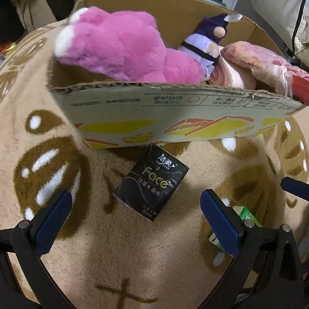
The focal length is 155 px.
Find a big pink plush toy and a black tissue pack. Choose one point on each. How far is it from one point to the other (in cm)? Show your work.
Big pink plush toy: pixel (118, 45), depth ≈ 7.1 cm
Black tissue pack: pixel (151, 182), depth ≈ 14.2 cm
Difference across the image ≈ 9.1 cm
Depth difference = 14.2 - 7.1 = 7.1 cm
Total distance = sqrt(difference across the image^2 + depth difference^2) = sqrt(9.1^2 + 7.1^2) = 11.5 cm
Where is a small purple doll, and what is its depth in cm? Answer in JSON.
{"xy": [209, 40], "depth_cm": 12.9}
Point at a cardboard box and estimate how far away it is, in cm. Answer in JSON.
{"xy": [163, 113], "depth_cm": 9.6}
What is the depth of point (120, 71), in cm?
8.2
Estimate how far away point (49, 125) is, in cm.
16.9
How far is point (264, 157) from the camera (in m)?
0.18
